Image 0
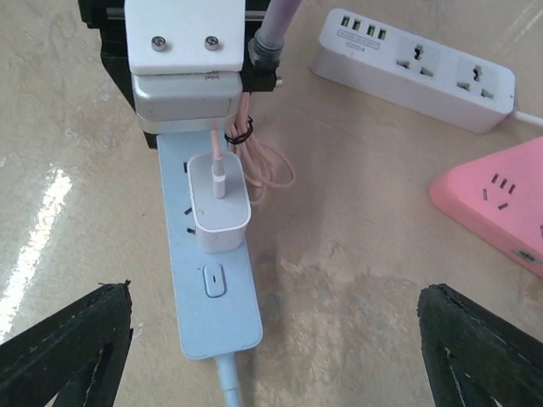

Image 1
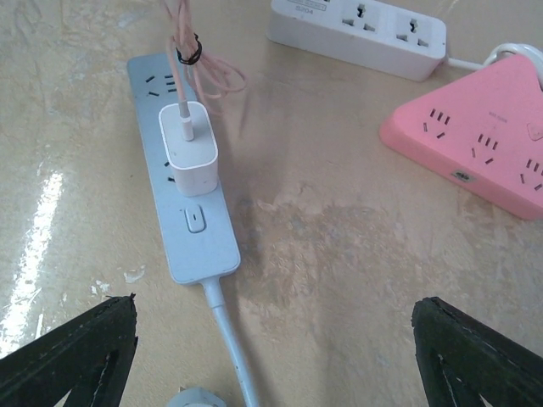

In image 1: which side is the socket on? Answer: right
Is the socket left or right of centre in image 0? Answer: right
